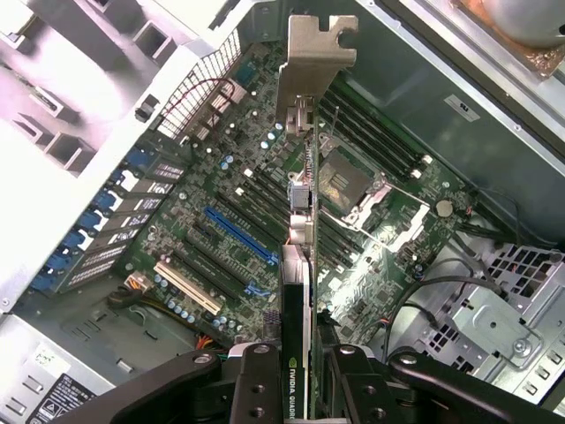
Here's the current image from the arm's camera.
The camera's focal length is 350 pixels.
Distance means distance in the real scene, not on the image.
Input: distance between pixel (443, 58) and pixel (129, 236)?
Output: Approximately 33.0 cm
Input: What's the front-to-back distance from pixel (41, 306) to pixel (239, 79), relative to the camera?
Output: Approximately 10.8 cm
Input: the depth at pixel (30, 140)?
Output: Approximately 37.7 cm
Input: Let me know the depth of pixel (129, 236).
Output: Approximately 36.7 cm
